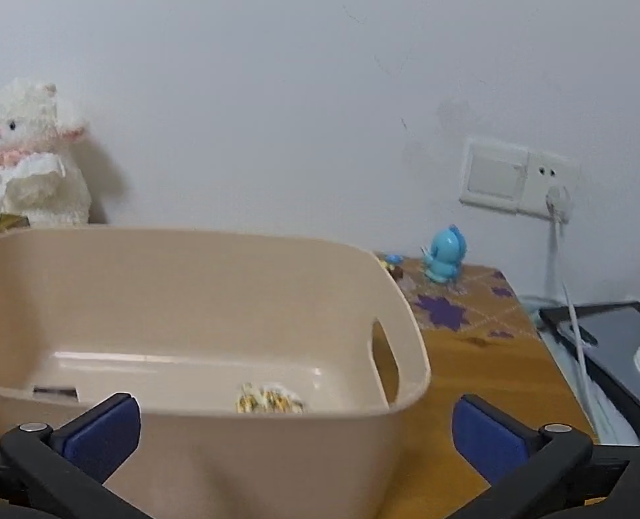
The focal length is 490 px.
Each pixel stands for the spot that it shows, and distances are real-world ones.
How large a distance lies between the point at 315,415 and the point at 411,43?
53.9 centimetres

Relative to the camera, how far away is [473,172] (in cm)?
65.2

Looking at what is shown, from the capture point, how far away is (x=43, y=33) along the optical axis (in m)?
0.59

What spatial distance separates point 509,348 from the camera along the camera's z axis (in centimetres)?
49.3

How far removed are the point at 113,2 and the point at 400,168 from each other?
0.46 meters

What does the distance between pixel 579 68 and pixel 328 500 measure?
2.095ft

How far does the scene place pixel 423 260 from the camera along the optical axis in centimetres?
69.2

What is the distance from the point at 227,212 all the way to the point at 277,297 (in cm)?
32.8

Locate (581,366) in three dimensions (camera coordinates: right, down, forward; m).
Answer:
(0.315, 0.125, 0.526)

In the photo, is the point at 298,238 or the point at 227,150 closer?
the point at 298,238

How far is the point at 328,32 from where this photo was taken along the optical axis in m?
0.59

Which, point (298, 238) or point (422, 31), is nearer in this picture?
point (298, 238)

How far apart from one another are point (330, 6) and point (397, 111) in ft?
0.53

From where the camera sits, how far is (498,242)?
0.69m

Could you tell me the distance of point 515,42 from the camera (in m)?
0.58

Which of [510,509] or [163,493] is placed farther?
[163,493]

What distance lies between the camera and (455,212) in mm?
678

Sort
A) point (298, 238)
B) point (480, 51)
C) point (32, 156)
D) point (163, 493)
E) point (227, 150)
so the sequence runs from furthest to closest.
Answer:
point (227, 150) → point (480, 51) → point (32, 156) → point (298, 238) → point (163, 493)

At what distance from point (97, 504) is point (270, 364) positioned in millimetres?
352

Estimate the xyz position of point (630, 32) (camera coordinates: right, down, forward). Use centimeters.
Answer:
(44.6, -33.1, 55.5)

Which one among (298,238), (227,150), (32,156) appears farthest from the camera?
(227,150)

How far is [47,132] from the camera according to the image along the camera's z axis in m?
0.55

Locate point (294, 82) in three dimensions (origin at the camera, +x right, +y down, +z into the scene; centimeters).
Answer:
(-3.2, -23.1, 61.9)
